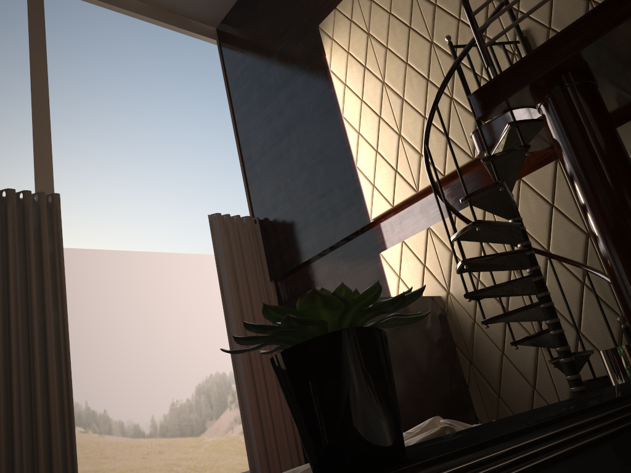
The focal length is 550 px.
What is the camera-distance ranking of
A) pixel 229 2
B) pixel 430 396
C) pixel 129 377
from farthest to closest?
pixel 229 2
pixel 129 377
pixel 430 396

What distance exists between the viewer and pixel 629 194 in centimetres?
269

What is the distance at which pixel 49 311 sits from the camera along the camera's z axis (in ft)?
15.6

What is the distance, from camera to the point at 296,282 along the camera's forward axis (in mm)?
6189

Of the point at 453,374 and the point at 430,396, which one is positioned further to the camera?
the point at 453,374

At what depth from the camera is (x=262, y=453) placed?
549 cm

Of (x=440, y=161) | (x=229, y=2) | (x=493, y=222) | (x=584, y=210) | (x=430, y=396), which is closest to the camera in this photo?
(x=584, y=210)

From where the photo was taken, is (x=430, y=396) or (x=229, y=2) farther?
(x=229, y=2)

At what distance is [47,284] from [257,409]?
7.91ft

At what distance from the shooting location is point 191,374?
20.2ft

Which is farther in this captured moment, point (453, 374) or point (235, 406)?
point (235, 406)

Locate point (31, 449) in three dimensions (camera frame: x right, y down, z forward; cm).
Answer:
(-224, 168, 430)

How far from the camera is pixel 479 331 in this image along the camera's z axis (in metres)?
4.27

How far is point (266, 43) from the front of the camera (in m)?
6.81

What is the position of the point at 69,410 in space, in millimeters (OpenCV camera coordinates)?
(-2043, 1445, 4535)

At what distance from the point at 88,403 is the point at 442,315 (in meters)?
3.52

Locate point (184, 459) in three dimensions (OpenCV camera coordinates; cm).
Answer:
(-137, 234, 571)

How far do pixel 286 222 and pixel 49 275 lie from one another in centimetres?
253

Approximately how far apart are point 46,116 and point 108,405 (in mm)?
2994

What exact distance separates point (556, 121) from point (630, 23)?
0.56m

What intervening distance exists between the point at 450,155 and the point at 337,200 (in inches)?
56.4

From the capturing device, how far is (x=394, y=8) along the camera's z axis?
17.0 feet

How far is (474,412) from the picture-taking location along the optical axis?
425cm
